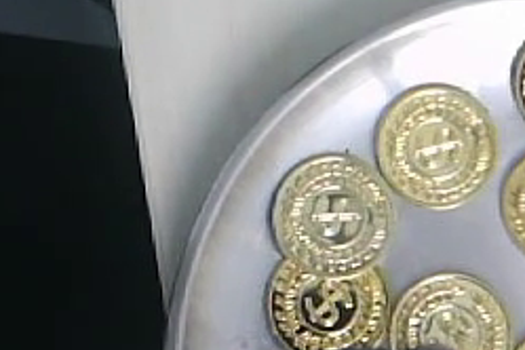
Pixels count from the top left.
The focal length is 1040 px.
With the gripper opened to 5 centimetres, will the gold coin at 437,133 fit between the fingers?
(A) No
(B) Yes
B
